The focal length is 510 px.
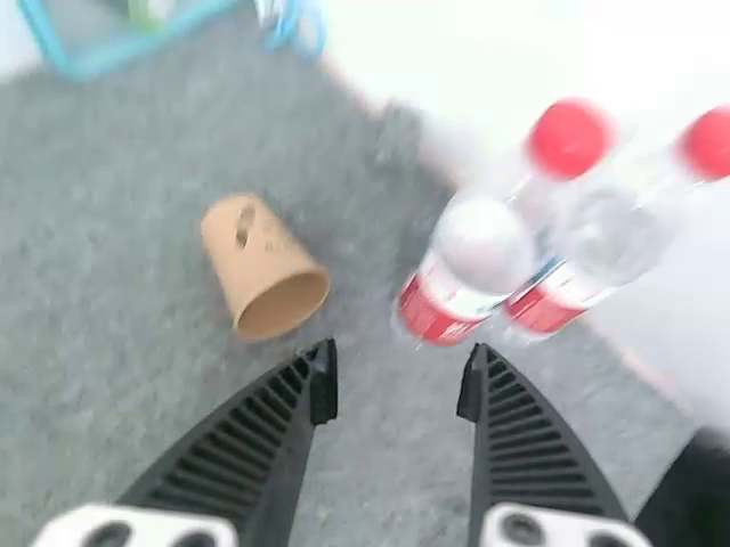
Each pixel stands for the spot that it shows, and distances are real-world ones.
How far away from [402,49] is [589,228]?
0.736ft

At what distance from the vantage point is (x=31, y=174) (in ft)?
1.349

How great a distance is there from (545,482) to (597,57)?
0.298 metres

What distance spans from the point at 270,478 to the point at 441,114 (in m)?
0.393

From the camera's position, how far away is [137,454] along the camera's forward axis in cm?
33.8

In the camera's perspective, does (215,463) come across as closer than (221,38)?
Yes

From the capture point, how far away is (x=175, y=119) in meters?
0.460

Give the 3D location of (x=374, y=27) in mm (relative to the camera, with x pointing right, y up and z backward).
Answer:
(-1, 204, -428)

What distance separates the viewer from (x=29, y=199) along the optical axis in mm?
402

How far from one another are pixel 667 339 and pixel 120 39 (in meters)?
0.543

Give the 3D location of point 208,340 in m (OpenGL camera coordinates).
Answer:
(-0.124, -0.049, -0.380)

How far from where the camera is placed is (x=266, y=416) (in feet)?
0.342

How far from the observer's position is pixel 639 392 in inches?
16.89

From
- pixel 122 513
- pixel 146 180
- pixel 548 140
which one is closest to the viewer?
pixel 122 513

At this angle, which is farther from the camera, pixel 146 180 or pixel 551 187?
pixel 146 180

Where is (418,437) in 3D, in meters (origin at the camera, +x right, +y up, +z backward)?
(0.031, -0.120, -0.377)

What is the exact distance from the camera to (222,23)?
0.518 meters

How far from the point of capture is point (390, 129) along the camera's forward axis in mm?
457

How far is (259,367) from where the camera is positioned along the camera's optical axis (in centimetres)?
37.8

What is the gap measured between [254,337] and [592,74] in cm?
28.7

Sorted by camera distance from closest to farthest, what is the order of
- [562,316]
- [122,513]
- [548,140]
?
[122,513] → [548,140] → [562,316]

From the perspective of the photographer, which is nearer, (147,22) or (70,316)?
(70,316)

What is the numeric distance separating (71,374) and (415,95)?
1.122ft
